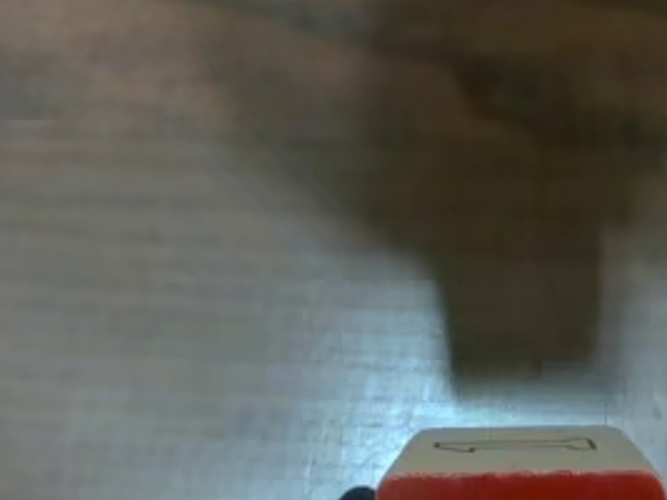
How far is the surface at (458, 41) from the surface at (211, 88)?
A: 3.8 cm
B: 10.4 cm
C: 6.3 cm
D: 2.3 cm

A

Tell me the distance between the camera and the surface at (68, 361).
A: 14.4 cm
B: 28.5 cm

A

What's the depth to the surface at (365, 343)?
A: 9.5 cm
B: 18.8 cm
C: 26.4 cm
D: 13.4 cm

D

